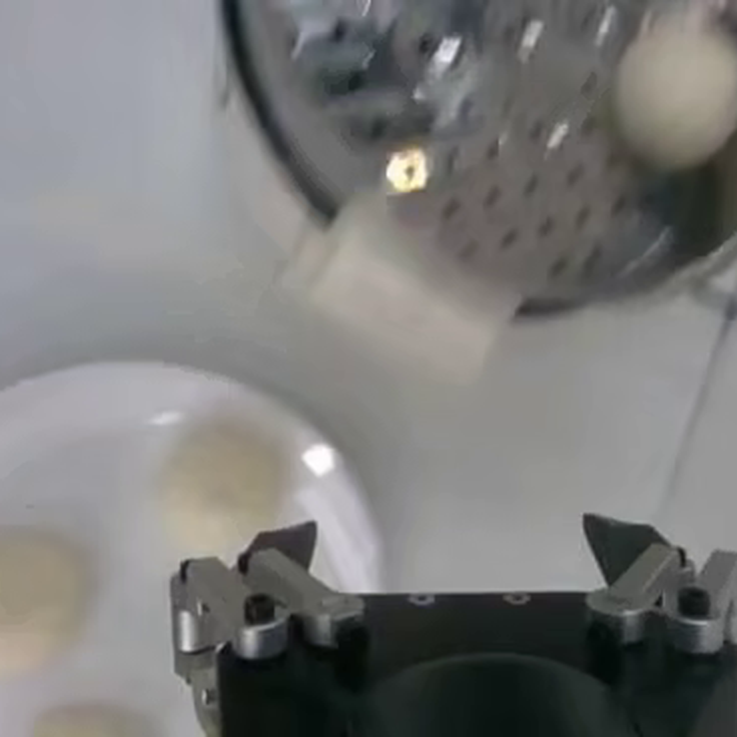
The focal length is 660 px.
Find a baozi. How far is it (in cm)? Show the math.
Location: (677, 91)
Opposite edges: (631, 45), (726, 140)
Apparent size = sqrt((726 - 631)**2 + (140 - 45)**2) = 134 px
Actual size ~ 7.2 cm
Distance = focal length * actual size / apparent size = 660 * 7.2 / 134 = 35.5 cm
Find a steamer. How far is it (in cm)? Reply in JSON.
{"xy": [539, 149], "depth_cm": 34.8}
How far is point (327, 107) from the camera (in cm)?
30.3
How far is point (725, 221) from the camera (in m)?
0.336
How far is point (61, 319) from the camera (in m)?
0.396
